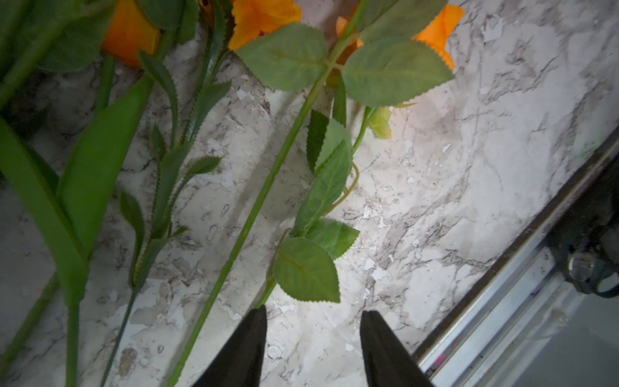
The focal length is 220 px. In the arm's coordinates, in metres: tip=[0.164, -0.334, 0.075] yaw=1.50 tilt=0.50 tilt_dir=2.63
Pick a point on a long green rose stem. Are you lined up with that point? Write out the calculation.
Long green rose stem: at (256, 207)
Spot straight below the gripper: (302, 294)
Error right in the image ≈ -0.025 m
Error up in the image ≈ 0.043 m
Image right, in the arm's axes = (cos(yaw), sin(yaw)) = (cos(1.50), sin(1.50)) = (0.071, 0.997)
Image up, in the arm's axes = (-sin(yaw), cos(yaw)) = (-0.997, 0.071)
Move = error right · image right + error up · image up = -0.025 · (0.071, 0.997) + 0.043 · (-0.997, 0.071) = (-0.045, -0.022) m
Goal = tip + move = (0.164, -0.334) + (-0.045, -0.022) = (0.119, -0.356) m
Length of the move = √((-0.045)² + (-0.022)²) = 0.050 m
Lined up (within 0.02 m)? 0.050 ≥ 0.02, so no
